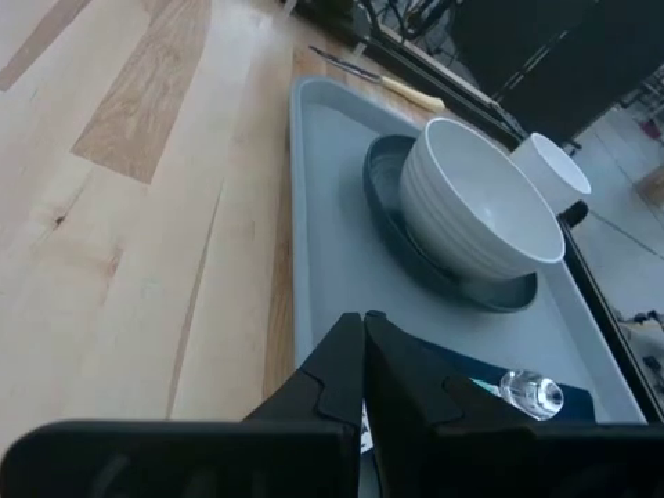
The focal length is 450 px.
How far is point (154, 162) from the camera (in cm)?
28.4
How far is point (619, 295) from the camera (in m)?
3.04
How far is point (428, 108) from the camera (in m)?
0.62
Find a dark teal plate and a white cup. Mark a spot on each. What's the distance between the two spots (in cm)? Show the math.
Dark teal plate: pixel (389, 174), depth ≈ 39.8 cm
White cup: pixel (554, 169), depth ≈ 45.0 cm
Offset across the image ≈ 17.5 cm
Depth offset = 45.0 - 39.8 = 5.2 cm
Total distance = √(offset across the image² + depth offset²) = √(17.5² + 5.2²) = 18.3 cm
